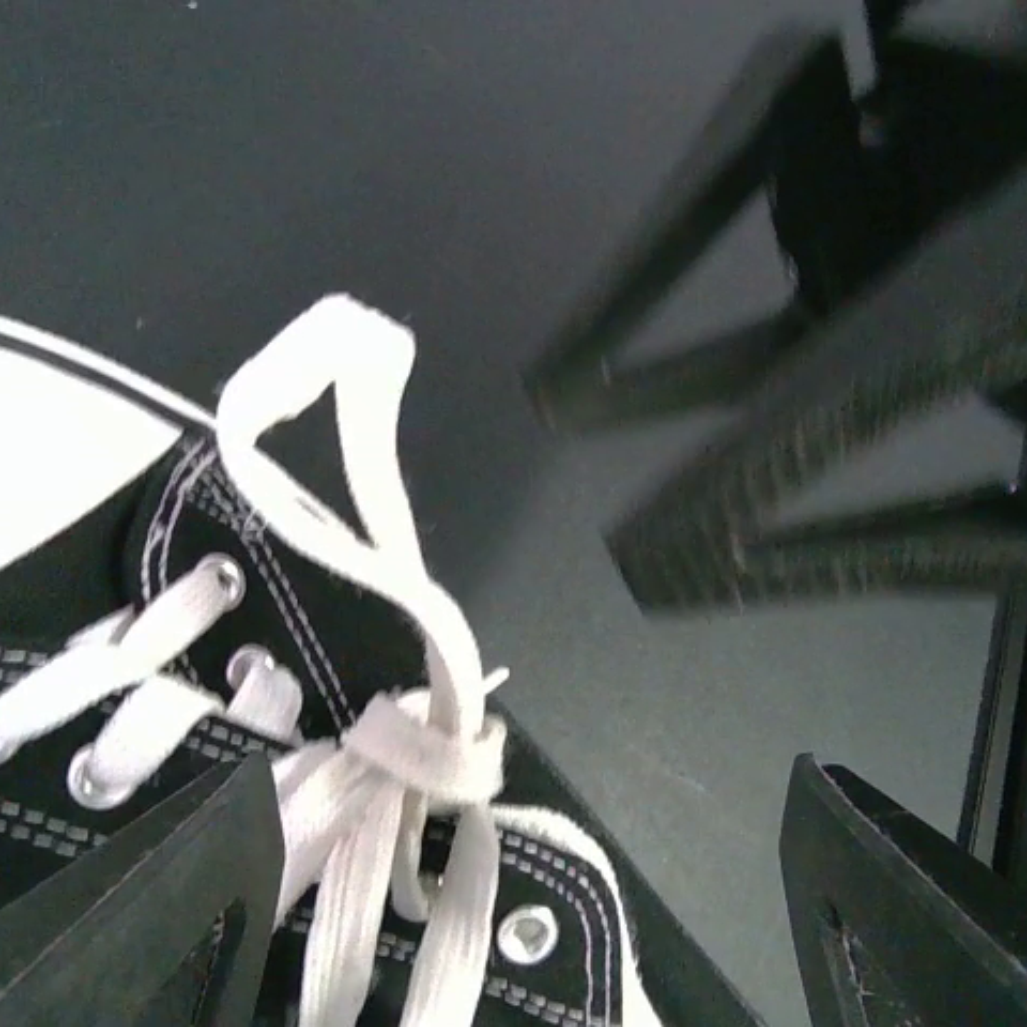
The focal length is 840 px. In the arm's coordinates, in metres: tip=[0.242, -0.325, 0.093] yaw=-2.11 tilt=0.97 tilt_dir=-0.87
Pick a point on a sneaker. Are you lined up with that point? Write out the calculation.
Sneaker: pixel (108, 608)
Spot straight below the gripper: (435, 835)
Gap right in the image ≈ -0.050 m
Gap up in the image ≈ 0.033 m
Image right, in the arm's axes = (cos(yaw), sin(yaw)) = (cos(-2.11), sin(-2.11)) = (-0.513, -0.858)
Image up, in the arm's axes = (-sin(yaw), cos(yaw)) = (0.858, -0.513)
Move = gap right × image right + gap up × image up = -0.050 × (-0.513, -0.858) + 0.033 × (0.858, -0.513) = (0.054, 0.026) m
New position = tip + move = (0.242, -0.325) + (0.054, 0.026) = (0.296, -0.299) m
Distance to move = √(0.054² + 0.026²) = 0.060 m
Lined up (within 0.02 m)? 0.060 ≥ 0.02, so no
